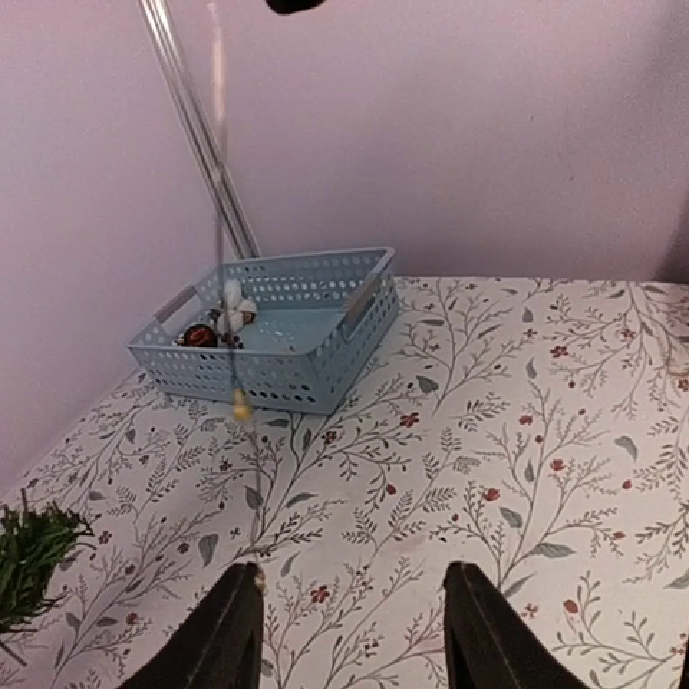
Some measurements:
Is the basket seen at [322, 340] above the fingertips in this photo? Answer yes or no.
Yes

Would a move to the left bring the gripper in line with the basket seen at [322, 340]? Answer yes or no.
Yes

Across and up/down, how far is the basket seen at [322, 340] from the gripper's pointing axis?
Left by 2.7 cm and down by 10.2 cm

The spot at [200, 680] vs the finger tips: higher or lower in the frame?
Lower

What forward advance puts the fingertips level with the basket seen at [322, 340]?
32.8 cm

